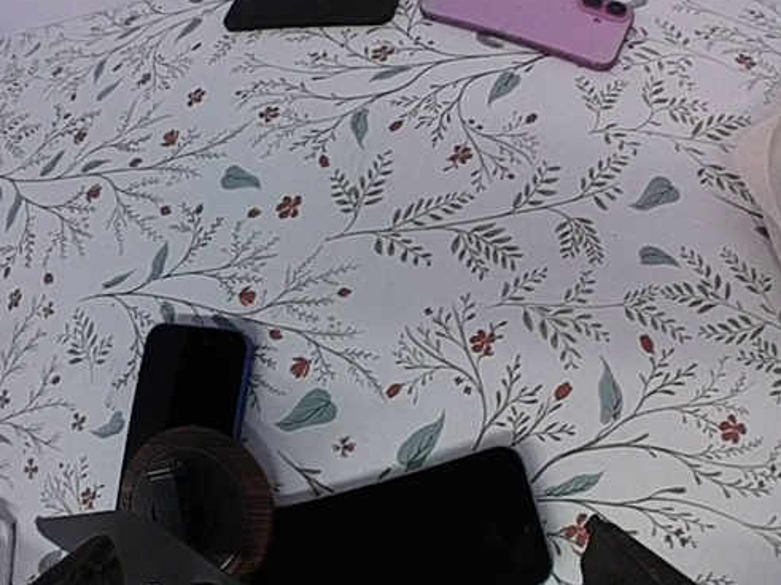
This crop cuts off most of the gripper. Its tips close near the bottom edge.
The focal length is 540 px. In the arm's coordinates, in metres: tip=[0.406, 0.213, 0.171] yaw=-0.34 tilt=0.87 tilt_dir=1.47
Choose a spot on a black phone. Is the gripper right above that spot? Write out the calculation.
Black phone: at (447, 536)
Spot straight below the gripper: (441, 528)
Offset right in the image: about 0.003 m
Offset up in the image: about -0.004 m
Image right, in the arm's axes = (cos(yaw), sin(yaw)) = (cos(-0.34), sin(-0.34)) = (0.943, -0.333)
Image up, in the arm's axes = (-sin(yaw), cos(yaw)) = (0.333, 0.943)
Move = offset right * image right + offset up * image up = 0.003 * (0.943, -0.333) + (-0.004) * (0.333, 0.943) = (0.001, -0.005) m
Target = tip + move = (0.406, 0.213) + (0.001, -0.005) = (0.407, 0.208) m
Length of the move = sqrt(0.001^2 + (-0.005)^2) = 0.005 m
Lined up (within 0.02 m)? 0.005 < 0.02, so yes
